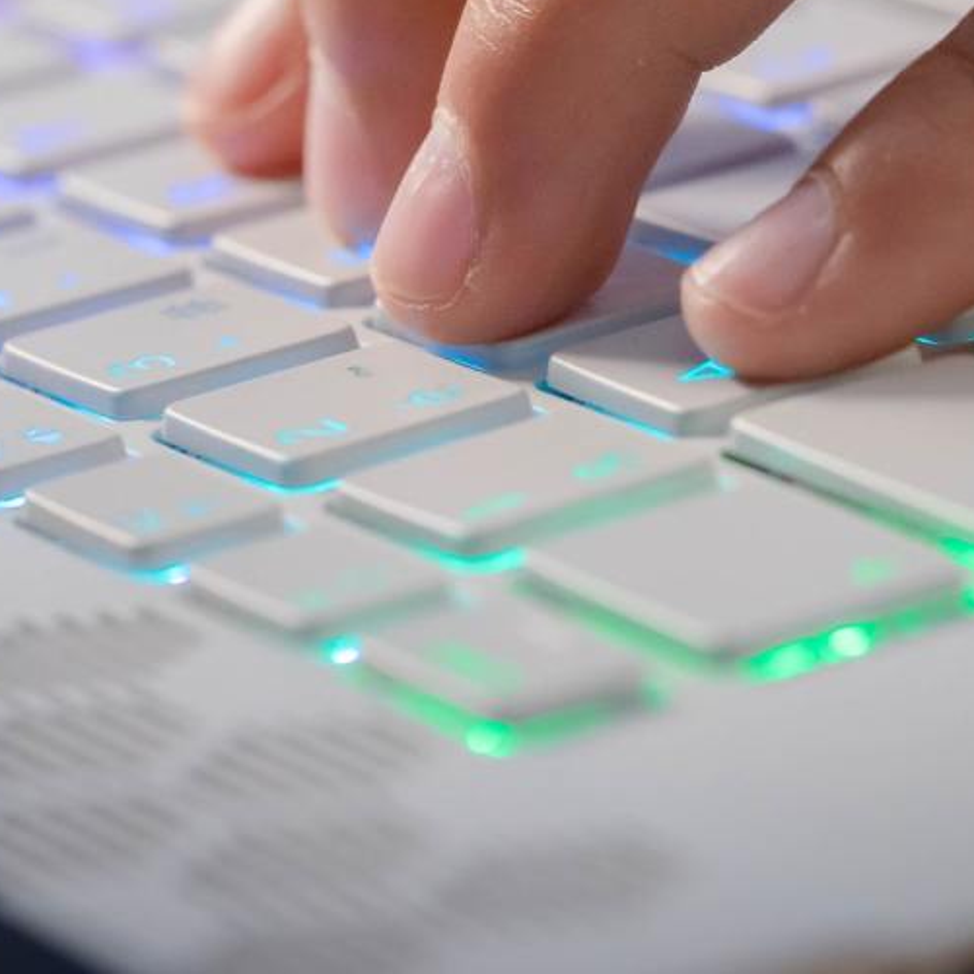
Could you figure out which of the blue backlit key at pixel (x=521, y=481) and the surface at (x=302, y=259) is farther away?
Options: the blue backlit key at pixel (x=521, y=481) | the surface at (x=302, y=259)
the surface at (x=302, y=259)
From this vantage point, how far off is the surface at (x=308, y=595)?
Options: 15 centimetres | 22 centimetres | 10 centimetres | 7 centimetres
22 centimetres
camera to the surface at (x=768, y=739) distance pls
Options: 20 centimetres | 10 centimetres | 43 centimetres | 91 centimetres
20 centimetres
